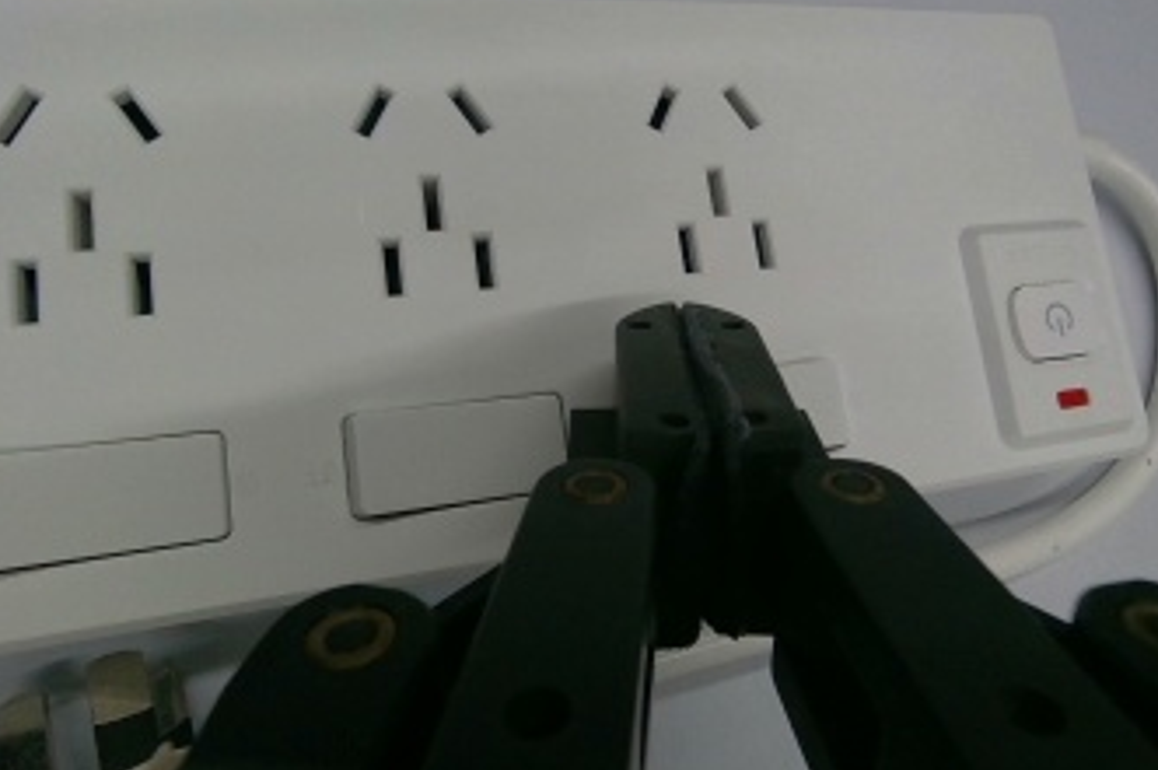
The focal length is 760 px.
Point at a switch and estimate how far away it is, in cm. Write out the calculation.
Position in the image: (1054, 330)
Edges: (1045, 284), (1064, 358)
Span in the image = √((1064 - 1045)² + (358 - 284)²) = 76 px
Actual span ≈ 1.3 cm
Distance = focal length · actual span / span in the image = 760 · 1.3 / 76 = 13.0 cm
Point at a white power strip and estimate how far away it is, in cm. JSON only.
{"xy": [288, 222], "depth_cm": 10.3}
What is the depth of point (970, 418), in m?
0.12
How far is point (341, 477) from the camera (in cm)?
9.9
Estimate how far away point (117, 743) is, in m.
0.09
